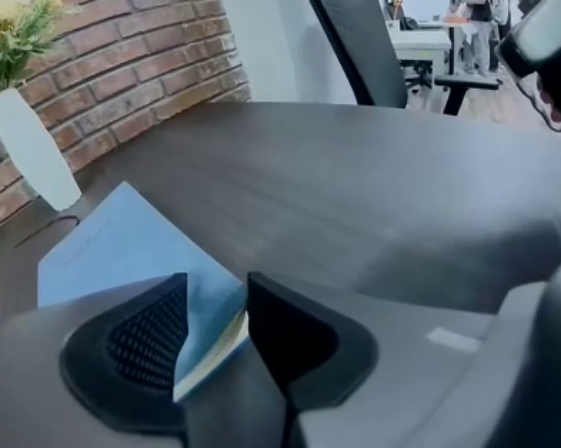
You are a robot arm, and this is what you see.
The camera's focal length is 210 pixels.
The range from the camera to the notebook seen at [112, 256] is 14 cm.
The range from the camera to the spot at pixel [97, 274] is 13 cm.
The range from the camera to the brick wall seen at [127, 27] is 27 cm.
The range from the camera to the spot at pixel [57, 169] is 20 cm.
